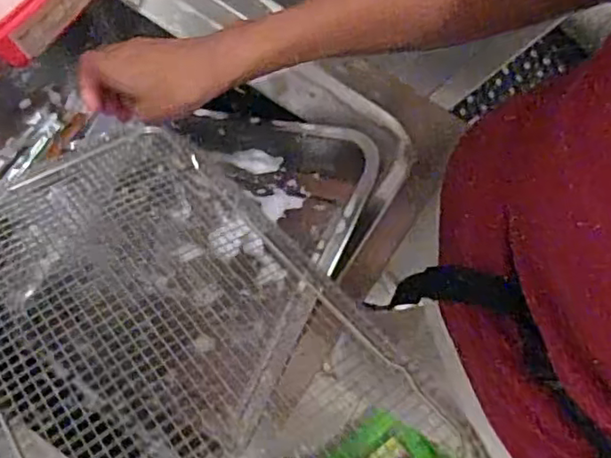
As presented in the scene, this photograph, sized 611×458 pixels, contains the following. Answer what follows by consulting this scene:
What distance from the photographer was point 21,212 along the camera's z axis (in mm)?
538

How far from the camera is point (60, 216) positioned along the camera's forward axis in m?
0.56

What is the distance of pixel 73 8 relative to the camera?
1.631ft

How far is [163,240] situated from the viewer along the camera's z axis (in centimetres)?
58.9

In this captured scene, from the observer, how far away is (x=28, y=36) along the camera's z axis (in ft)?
1.56

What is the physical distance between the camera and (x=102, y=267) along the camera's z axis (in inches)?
21.95

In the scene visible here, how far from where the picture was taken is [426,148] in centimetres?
58.0

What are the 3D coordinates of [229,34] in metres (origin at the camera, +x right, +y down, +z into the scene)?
(-0.054, -0.136, 0.411)

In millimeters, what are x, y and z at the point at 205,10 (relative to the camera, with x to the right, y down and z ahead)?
(-95, -204, 546)

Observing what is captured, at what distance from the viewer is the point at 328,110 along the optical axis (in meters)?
0.55

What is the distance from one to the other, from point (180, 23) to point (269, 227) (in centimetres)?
20.9

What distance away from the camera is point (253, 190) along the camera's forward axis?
590 mm

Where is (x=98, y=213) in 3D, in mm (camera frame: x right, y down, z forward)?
(-204, -15, 573)

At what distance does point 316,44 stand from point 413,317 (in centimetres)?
24.3
